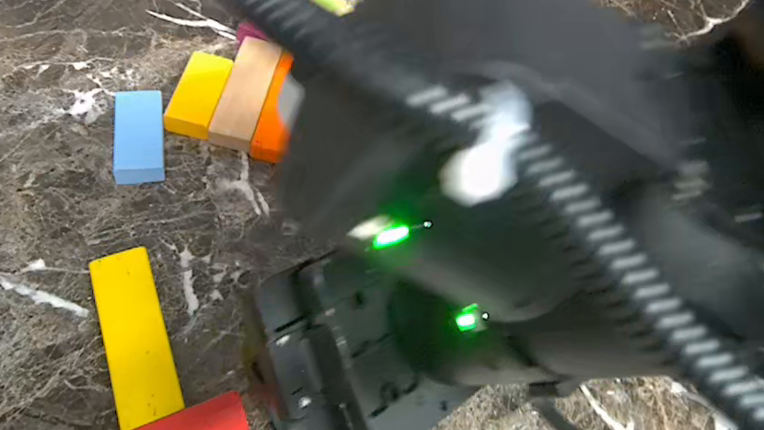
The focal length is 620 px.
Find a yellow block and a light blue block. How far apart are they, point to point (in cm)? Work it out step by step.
Yellow block: pixel (138, 349), depth ≈ 31.7 cm
Light blue block: pixel (138, 165), depth ≈ 38.0 cm
Difference in the image plane ≈ 9.1 cm
Depth difference = 38.0 − 31.7 = 6.3 cm
Total distance = √(difference in the image plane² + depth difference²) = √(9.1² + 6.3²) = 11.1 cm
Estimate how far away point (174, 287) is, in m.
0.36
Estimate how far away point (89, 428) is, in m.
0.30
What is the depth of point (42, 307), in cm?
33.3
